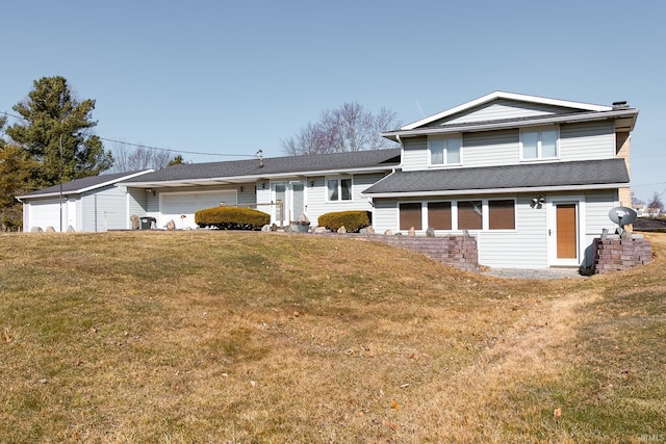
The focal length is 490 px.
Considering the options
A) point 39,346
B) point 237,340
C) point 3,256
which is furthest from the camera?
point 3,256

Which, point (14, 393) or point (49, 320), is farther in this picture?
point (49, 320)

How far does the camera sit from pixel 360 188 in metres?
22.4

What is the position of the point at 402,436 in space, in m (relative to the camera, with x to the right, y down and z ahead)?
(0.57, 1.77, 4.02)

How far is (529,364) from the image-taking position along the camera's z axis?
224 inches

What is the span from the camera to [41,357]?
17.6 ft

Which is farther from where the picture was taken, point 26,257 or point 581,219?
point 581,219

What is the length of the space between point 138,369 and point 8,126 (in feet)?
161

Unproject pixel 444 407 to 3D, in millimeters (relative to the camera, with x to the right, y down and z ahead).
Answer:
(1051, 1741, 4590)

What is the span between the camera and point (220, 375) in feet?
18.1

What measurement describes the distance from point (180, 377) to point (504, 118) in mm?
17469

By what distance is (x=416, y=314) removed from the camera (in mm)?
8781

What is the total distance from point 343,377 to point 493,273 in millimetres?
11375

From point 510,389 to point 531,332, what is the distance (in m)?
2.83

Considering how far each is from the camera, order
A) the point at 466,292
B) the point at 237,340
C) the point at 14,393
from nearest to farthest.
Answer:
the point at 14,393
the point at 237,340
the point at 466,292

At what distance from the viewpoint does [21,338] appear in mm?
5738

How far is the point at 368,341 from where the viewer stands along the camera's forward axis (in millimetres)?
7074

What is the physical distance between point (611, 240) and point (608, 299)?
5.95m

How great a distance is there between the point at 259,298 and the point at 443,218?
11.3 metres

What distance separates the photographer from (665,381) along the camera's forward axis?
4.53 meters

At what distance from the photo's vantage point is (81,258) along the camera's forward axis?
988cm

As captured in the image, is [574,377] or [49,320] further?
[49,320]

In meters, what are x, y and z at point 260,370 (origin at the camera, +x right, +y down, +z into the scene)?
(-0.85, 1.75, 5.73)
